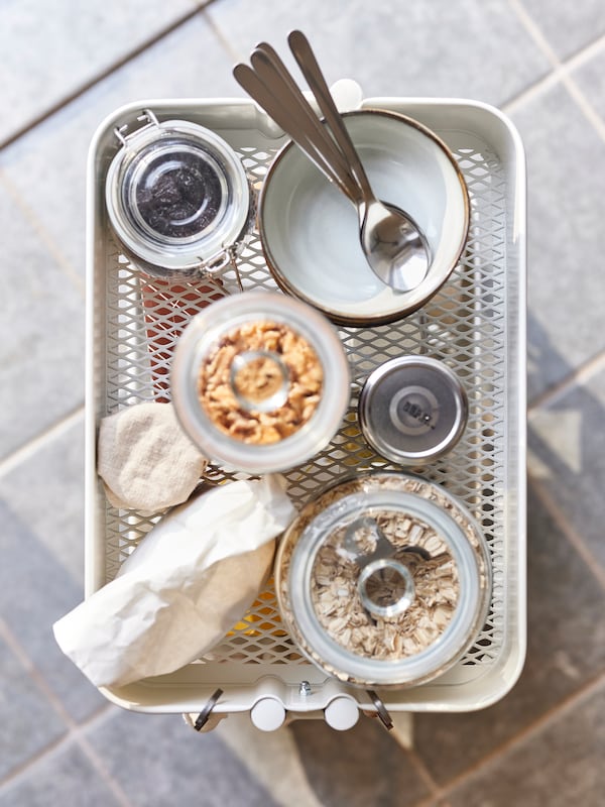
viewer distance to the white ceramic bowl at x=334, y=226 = 29.6in.
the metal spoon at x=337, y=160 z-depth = 28.4in.
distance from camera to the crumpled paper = 28.1in.
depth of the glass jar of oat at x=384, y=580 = 28.2in.
